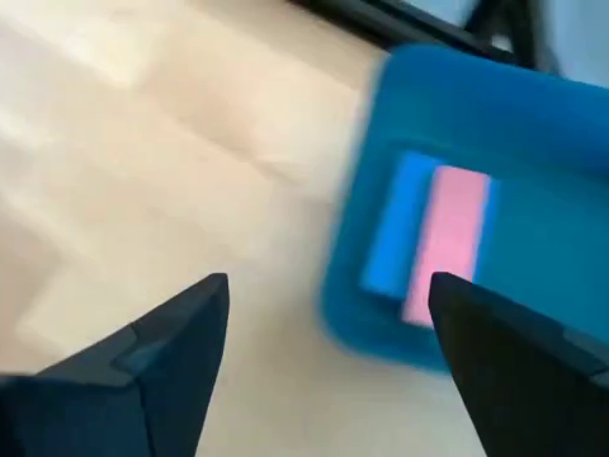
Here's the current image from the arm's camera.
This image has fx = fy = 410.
Q: How far forward must the end effector still travel before its fingertips draw level with the pink block located at (456, 235)? Measure in centimeters. A rough figure will do.
A: 8
Q: How much space is there between your fingertips and the blue tray located at (594, 114)? Measure in centimeters. A rough figure will do.
A: 16
Q: Moving forward 20 cm along where it's aimed, does the hand stay short of the blue block located at (393, 235)? Write 1 for yes and 0 for no.
A: 0
Q: Is the blue block located at (393, 235) leftward or rightward of the gripper?
A: right
Q: Gripper needs to go left or right to reach the pink block located at (456, 235)?
A: right
